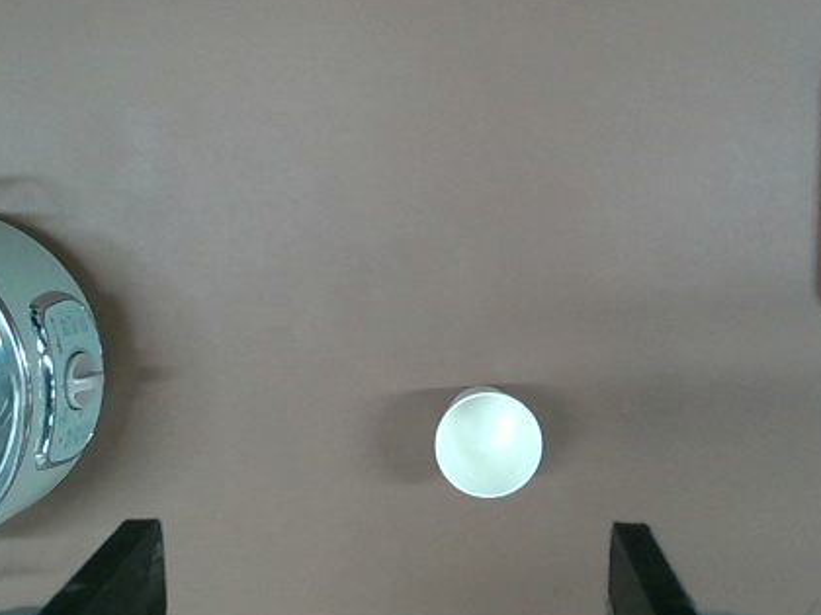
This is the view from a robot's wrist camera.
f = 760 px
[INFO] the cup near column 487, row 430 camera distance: 56.6 centimeters.
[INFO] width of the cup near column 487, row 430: 7.7 centimeters.
